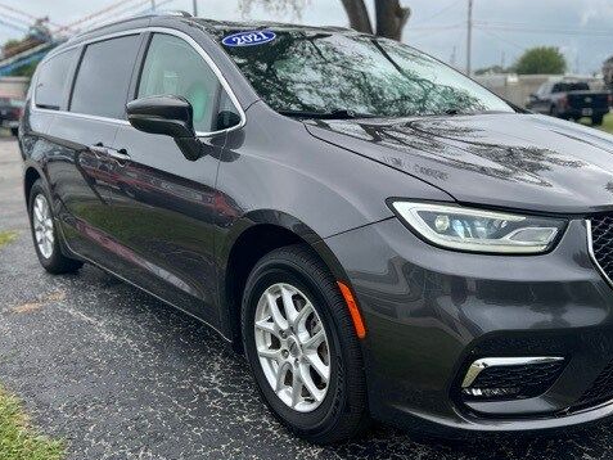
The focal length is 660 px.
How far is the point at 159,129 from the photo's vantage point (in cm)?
297

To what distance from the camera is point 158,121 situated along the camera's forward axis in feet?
9.64

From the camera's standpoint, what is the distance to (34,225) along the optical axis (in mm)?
5343

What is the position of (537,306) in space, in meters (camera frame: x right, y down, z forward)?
(0.71, 0.24, 2.02)

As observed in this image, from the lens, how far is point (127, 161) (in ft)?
11.5

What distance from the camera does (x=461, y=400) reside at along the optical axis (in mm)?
2125

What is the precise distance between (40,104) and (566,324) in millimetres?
4285

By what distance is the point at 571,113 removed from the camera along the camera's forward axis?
21394mm

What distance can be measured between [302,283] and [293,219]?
0.79 ft

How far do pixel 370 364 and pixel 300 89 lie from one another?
1.38 meters

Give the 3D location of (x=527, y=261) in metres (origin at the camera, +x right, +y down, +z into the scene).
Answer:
(0.69, 0.10, 2.05)

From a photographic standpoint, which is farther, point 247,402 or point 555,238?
point 247,402

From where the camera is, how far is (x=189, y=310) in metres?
3.29

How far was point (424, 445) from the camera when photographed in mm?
2647

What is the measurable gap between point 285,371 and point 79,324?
1.87m

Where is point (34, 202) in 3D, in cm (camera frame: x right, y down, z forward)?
(-211, -22, 527)

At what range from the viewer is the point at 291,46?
134 inches

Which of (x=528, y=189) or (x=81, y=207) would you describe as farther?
(x=81, y=207)

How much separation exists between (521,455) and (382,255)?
41.3 inches

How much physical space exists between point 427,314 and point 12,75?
75317 millimetres

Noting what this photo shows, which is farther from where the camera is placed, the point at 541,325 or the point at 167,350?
the point at 167,350

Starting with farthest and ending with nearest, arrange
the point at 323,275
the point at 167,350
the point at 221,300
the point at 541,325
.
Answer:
the point at 167,350 > the point at 221,300 > the point at 323,275 > the point at 541,325

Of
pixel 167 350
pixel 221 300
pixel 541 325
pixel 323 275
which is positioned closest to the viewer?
pixel 541 325
